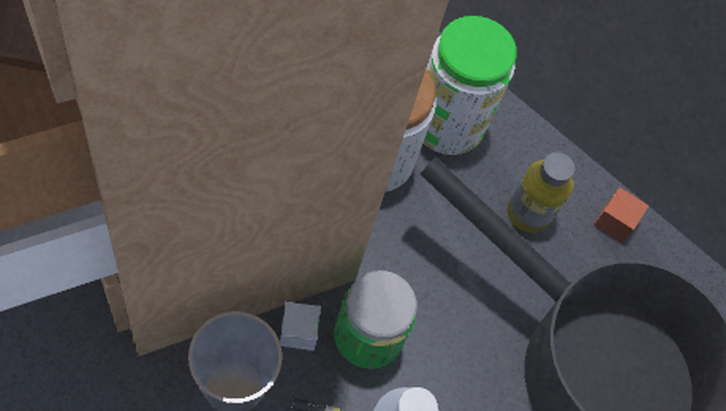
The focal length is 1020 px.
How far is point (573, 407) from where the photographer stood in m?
0.893

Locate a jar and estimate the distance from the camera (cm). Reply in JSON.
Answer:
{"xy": [468, 81], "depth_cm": 95.7}

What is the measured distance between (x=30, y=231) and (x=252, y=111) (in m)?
0.298

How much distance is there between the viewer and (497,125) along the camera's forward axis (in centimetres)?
110.8

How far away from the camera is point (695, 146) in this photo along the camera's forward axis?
1.516 meters

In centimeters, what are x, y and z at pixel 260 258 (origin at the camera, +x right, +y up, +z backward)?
(-8.6, -4.4, -85.0)

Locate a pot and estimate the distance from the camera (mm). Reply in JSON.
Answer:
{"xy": [616, 348], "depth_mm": 1010}

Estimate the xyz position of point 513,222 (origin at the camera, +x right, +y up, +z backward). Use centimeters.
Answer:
(15.4, -1.7, -105.7)

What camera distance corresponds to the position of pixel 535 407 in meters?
0.972

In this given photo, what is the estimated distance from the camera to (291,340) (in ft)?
3.124

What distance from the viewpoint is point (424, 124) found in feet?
3.124

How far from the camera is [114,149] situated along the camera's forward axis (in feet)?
1.948

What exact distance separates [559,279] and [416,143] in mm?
182

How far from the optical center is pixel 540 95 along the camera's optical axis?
5.583ft

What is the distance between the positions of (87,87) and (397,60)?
0.672ft
